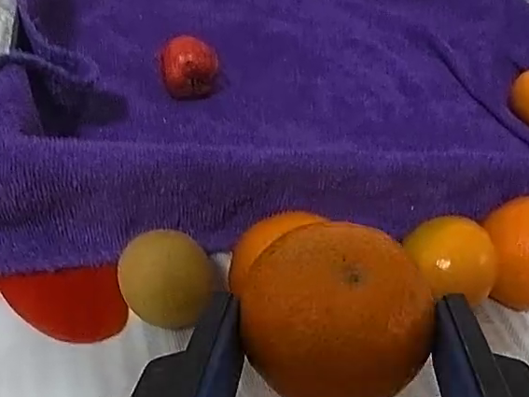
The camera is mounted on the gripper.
0.06 m: is the small red fruit at [188, 68] wider than that?
(A) Yes
(B) No
(B) No
what depth is the small red fruit at [188, 68] at
(A) 0.213 m
(B) 0.423 m
(C) 0.300 m
(D) 0.596 m
(A) 0.213 m
Work out how far the small red fruit at [188, 68] is from the towel at [310, 76].
(A) 0.074 m
(B) 0.129 m
(C) 0.042 m
(D) 0.024 m
(A) 0.074 m
